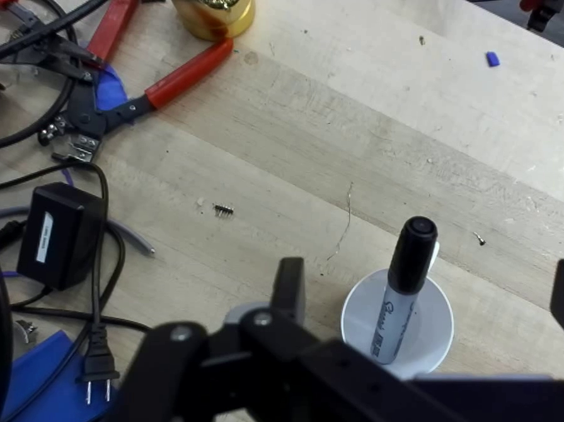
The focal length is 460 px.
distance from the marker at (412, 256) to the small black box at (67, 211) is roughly 24 cm
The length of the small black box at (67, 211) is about 7 cm.
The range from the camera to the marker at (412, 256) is 26 cm.
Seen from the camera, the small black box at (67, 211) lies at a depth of 32 cm.
